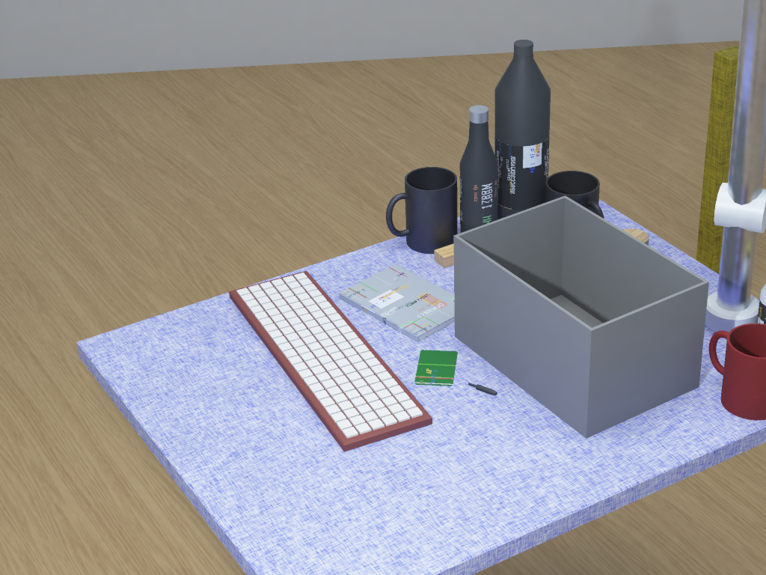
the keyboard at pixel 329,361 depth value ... 2.1 meters
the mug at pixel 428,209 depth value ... 2.3 meters
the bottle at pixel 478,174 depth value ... 2.3 meters
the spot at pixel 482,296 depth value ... 2.1 meters
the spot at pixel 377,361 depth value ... 2.1 meters
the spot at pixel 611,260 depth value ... 2.1 meters
